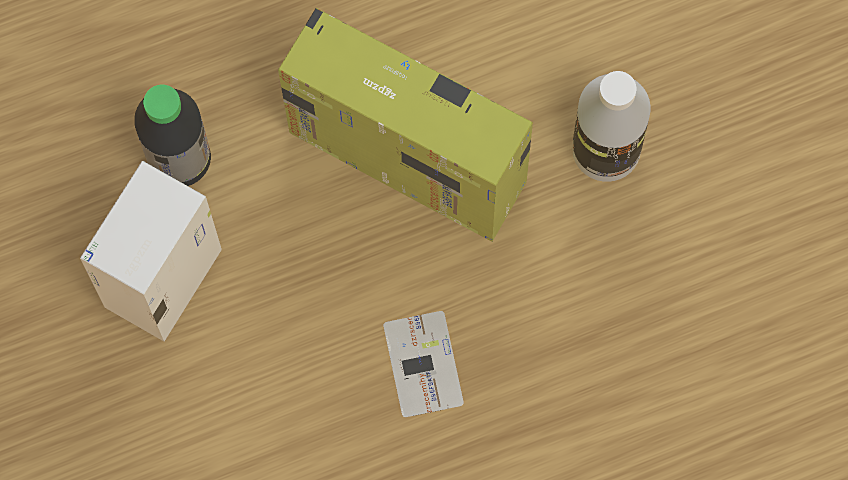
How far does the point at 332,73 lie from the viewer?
2.17m

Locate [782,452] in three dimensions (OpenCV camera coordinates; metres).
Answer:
(0.307, 0.182, 2.260)

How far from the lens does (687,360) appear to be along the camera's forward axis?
89.84 inches

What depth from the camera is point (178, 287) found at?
2.23 metres

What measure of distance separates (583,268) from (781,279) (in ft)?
0.57

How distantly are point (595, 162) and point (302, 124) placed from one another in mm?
256

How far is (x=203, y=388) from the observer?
2.28 meters

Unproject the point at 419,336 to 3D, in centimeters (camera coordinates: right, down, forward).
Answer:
(-0.4, 8.4, 228.8)

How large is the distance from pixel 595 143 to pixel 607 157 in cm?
2.9

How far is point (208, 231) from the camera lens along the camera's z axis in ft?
7.31

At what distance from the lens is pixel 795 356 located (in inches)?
89.85

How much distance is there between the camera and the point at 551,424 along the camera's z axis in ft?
7.44

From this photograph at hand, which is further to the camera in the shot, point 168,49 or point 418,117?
point 168,49

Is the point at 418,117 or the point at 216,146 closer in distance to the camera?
the point at 418,117

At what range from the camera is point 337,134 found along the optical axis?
2261 mm

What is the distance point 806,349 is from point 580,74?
0.32 m
